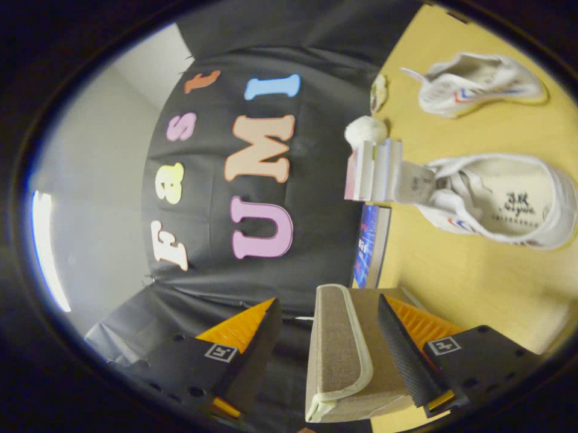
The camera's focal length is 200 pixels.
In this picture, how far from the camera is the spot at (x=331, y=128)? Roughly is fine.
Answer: Roughly 79 cm.
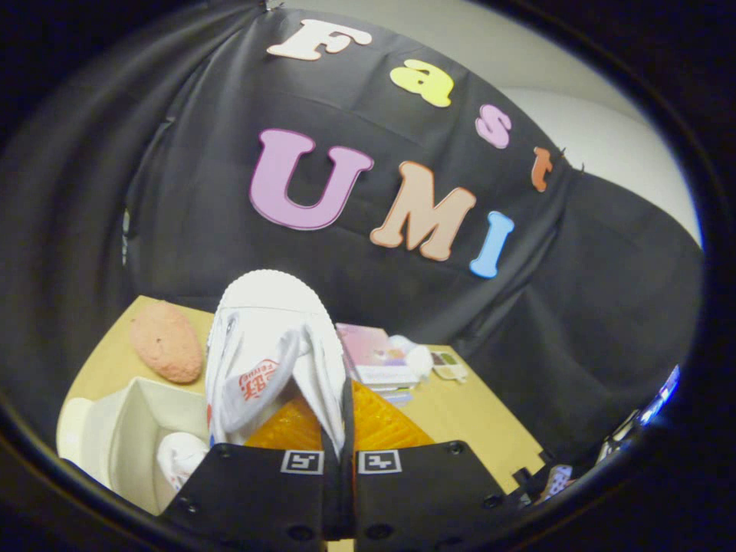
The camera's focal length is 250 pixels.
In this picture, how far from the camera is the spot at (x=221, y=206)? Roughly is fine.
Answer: Roughly 58 cm.
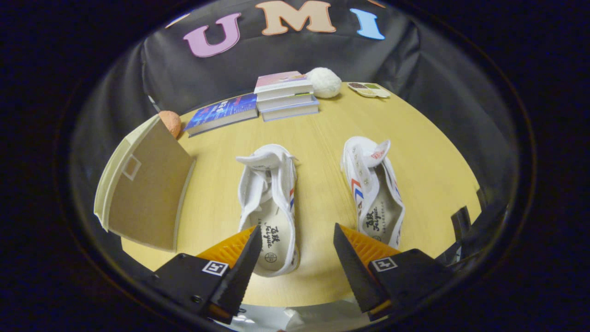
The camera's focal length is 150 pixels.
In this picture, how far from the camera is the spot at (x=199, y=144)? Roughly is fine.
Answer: Roughly 39 cm.
